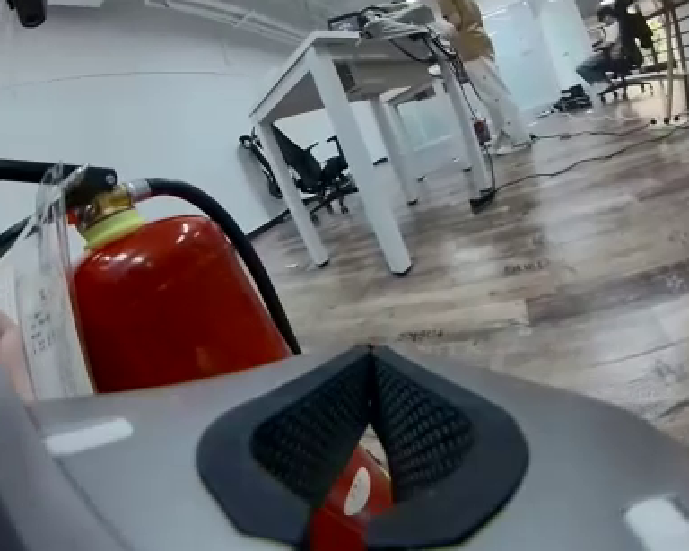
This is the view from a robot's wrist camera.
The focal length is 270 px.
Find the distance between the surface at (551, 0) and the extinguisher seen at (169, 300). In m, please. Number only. 6.54
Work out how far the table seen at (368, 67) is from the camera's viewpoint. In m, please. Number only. 0.72
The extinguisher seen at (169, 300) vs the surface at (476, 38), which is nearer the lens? extinguisher seen at (169, 300)
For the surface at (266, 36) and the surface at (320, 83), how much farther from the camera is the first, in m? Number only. 2.56
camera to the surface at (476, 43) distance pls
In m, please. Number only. 1.29
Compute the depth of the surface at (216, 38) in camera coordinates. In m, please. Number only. 2.52
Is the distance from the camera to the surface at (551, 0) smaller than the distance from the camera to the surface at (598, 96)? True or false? False.
